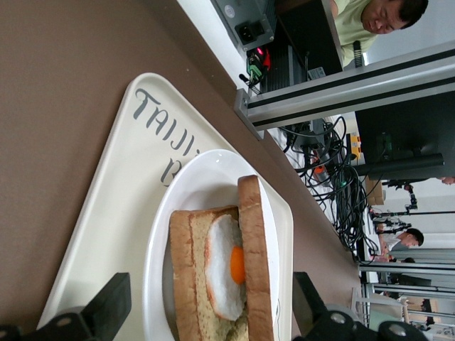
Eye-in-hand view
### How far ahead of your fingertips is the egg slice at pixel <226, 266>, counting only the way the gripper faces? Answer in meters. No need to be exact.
0.07 m

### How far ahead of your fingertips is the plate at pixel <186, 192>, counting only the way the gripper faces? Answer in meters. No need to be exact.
0.07 m

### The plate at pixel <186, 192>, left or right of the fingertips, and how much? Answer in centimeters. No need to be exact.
left by 3 cm

